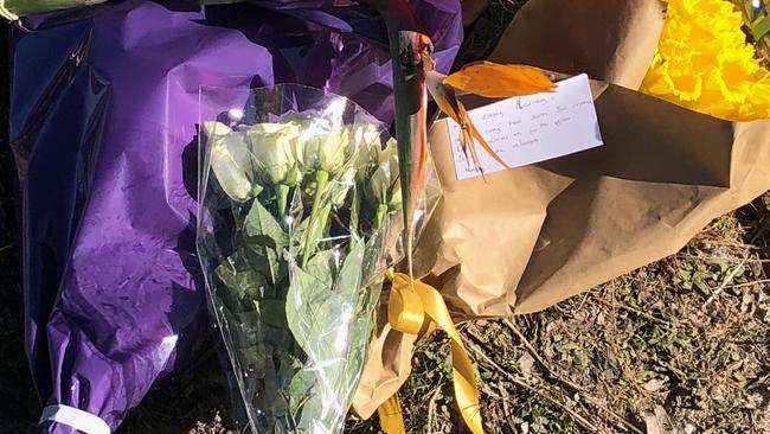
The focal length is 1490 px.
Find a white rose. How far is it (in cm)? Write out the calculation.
Position in the image: (230, 159)
Edge pixels: (217, 122), (244, 199)
Size in pixels = sqrt((244 - 217)**2 + (199 - 122)**2) = 82 px
True size ~ 7.7 cm
Depth = focal length * true size / size in pixels = 1490 * 7.7 / 82 = 139.9 cm
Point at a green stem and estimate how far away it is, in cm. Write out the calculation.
Position in the image: (314, 214)
Edge pixels: (303, 266), (323, 171)
Size in pixels = sqrt((323 - 303)**2 + (266 - 171)**2) = 97 px
True size ~ 9.0 cm
Depth = focal length * true size / size in pixels = 1490 * 9.0 / 97 = 138.2 cm
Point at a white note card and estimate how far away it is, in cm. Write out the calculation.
Position in the image: (532, 128)
Edge pixels: (453, 152), (595, 108)
Size in pixels = sqrt((595 - 453)**2 + (152 - 108)**2) = 149 px
True size ~ 15.3 cm
Depth = focal length * true size / size in pixels = 1490 * 15.3 / 149 = 153.0 cm
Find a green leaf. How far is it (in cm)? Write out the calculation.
Position in the image: (265, 242)
Edge pixels: (255, 200), (277, 286)
Size in pixels = sqrt((277 - 255)**2 + (286 - 200)**2) = 89 px
True size ~ 8.1 cm
Depth = focal length * true size / size in pixels = 1490 * 8.1 / 89 = 135.6 cm
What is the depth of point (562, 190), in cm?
154.1
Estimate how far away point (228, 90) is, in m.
1.45
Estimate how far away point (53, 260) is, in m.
1.45
